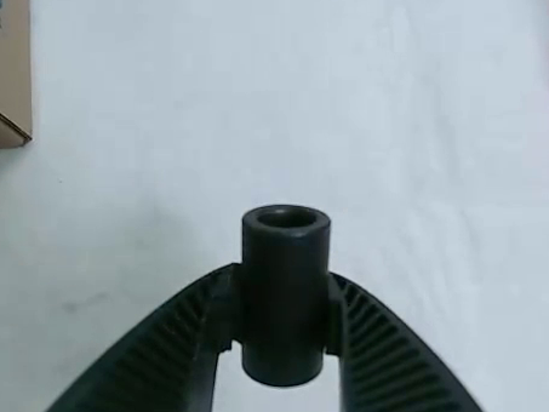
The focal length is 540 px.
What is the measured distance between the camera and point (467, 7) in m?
0.220

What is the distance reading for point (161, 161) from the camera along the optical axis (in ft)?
0.699

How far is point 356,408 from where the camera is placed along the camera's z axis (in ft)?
0.291

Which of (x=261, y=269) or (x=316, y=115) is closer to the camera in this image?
(x=261, y=269)

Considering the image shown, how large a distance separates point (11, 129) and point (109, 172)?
0.120ft

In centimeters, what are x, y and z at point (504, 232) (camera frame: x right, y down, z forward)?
(8.4, 1.0, 19.7)

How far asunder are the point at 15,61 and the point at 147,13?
0.179 feet

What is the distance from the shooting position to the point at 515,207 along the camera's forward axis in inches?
7.81

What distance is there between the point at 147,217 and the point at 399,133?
0.332 ft

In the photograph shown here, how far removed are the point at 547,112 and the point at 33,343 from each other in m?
0.209

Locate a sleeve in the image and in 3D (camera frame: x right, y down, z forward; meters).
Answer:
(284, 269), at (0.002, 0.014, 0.121)

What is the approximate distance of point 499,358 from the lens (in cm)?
18.6

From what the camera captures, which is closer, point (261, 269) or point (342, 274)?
point (261, 269)

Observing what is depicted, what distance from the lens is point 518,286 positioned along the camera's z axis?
0.628ft

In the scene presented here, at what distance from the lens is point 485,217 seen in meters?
0.198

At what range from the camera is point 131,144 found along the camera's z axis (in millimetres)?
215

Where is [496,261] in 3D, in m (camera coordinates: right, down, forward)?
(0.080, 0.020, 0.194)
